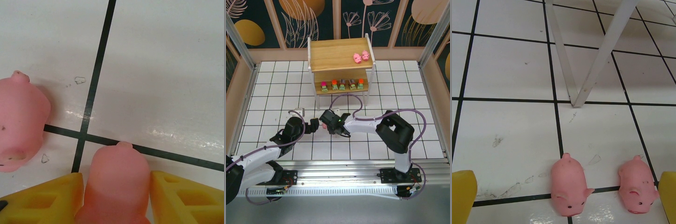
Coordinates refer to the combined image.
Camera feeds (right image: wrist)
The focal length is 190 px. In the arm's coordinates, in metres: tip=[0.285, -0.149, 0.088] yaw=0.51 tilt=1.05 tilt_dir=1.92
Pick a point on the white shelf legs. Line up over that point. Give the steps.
White shelf legs: at (596, 60)
Going straight down, the gripper lands at: (541, 200)
Error right in the picture ≈ 0.027 m
Error up in the picture ≈ 0.100 m
Picture right, in the arm's axes = (cos(yaw), sin(yaw)) = (cos(0.51), sin(0.51)) = (0.873, 0.488)
Picture up, in the arm's axes = (-sin(yaw), cos(yaw)) = (-0.488, 0.873)
Move = error right * picture right + error up * picture up = 0.027 * (0.873, 0.488) + 0.100 * (-0.488, 0.873) = (-0.025, 0.100) m
New position = tip + move = (0.285, -0.149) + (-0.025, 0.100) = (0.260, -0.049) m
Length of the move = sqrt((-0.025)^2 + 0.100^2) = 0.103 m
Already lined up (within 0.02 m)? 0.103 >= 0.02, so no
